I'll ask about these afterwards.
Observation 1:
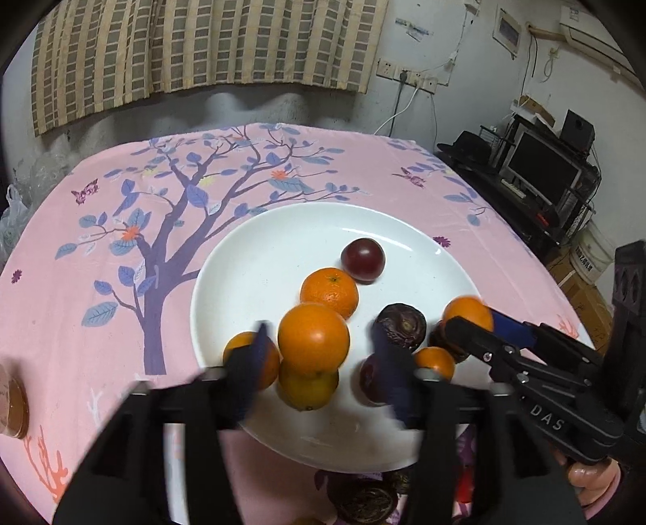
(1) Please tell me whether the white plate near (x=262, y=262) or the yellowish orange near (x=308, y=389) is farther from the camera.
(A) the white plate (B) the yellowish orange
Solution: A
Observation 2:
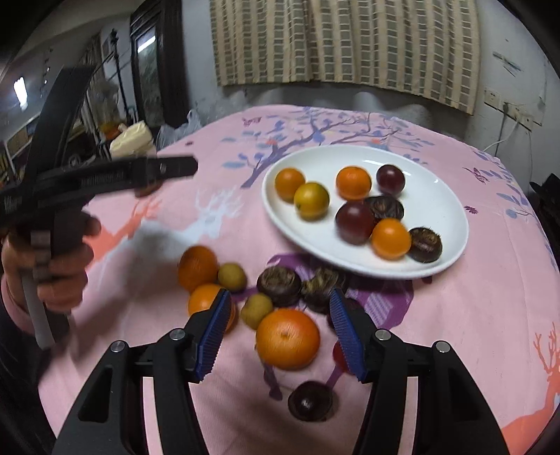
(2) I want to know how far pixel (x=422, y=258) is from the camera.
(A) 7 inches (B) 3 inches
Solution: A
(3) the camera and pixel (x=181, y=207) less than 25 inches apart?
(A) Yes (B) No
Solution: A
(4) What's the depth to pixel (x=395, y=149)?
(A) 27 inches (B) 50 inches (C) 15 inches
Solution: C
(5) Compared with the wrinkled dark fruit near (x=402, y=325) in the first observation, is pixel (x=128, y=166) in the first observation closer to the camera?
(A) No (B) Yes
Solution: A
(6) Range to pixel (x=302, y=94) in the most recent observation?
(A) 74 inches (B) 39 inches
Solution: B
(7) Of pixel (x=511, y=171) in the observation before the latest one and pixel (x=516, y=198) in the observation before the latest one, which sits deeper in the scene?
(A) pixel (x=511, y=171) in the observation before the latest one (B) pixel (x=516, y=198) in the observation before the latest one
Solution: A
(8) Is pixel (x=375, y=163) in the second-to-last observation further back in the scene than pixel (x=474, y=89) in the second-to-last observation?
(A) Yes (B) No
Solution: B
